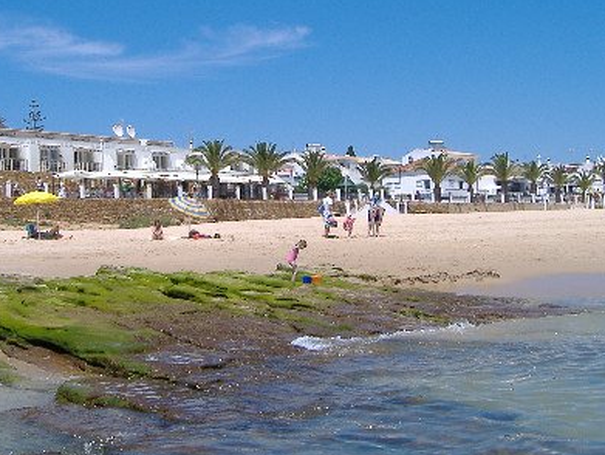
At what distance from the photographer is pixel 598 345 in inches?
441

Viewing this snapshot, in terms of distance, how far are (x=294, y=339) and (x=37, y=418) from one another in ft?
15.0

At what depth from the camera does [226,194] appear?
63.3m

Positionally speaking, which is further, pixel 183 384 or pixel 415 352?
pixel 415 352

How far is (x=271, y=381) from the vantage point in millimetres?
8763

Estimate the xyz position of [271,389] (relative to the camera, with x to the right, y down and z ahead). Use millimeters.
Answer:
(-296, 1534, 8428)

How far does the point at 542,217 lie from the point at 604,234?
1540cm

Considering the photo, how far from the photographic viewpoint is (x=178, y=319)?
11.1m

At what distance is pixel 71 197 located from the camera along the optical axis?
4730cm

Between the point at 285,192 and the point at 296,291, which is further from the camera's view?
the point at 285,192

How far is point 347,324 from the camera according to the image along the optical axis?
12.3 metres

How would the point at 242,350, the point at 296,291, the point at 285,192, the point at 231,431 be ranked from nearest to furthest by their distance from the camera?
the point at 231,431, the point at 242,350, the point at 296,291, the point at 285,192

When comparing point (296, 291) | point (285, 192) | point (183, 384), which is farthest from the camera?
point (285, 192)

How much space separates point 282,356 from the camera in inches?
400

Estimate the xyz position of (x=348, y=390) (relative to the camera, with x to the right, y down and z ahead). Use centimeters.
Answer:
(44, 155, 845)

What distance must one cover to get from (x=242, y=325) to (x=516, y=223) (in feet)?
100.0

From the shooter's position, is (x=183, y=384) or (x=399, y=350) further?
(x=399, y=350)

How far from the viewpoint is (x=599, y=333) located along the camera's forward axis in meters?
12.3

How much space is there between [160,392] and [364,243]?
19.8 metres

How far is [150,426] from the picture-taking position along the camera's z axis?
6.97 m

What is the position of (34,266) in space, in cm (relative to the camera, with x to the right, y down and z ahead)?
(-608, 90, 1984)

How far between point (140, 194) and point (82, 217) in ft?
47.4

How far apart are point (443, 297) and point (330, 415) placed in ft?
27.2
